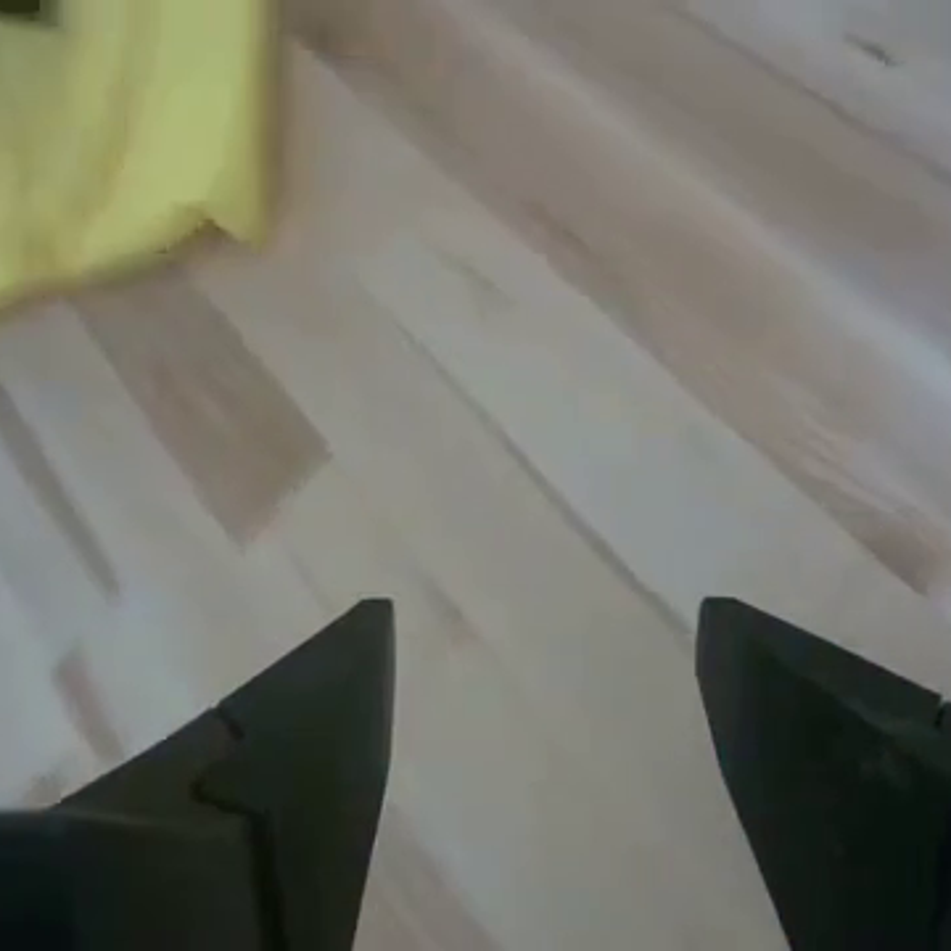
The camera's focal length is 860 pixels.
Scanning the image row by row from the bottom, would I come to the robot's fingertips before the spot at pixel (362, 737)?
No.
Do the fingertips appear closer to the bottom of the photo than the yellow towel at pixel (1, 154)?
Yes.
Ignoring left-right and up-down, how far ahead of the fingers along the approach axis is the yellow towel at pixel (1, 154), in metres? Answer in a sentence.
In the gripper's forward direction, the gap from the tips to the yellow towel measures 0.274 meters.
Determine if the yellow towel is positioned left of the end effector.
Yes
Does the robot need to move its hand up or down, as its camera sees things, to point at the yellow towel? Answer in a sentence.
In image space, the end effector points at the yellow towel after moving up.
